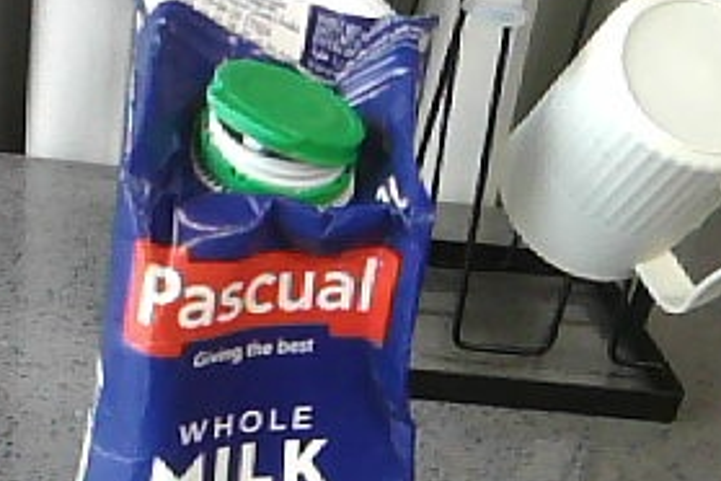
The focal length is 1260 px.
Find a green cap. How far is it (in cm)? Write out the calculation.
Position in the image: (267, 102)
Edge pixels: (214, 75), (358, 147)
Span in pixels = sqrt((358 - 214)^2 + (147 - 75)^2) = 161 px
Real span ≈ 2.9 cm
Depth = focal length * real span / span in pixels = 1260 * 2.9 / 161 = 22.7 cm
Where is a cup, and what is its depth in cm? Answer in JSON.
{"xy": [657, 128], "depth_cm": 43.4}
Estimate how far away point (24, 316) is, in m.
0.529
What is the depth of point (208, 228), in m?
0.221
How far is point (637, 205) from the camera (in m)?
0.461
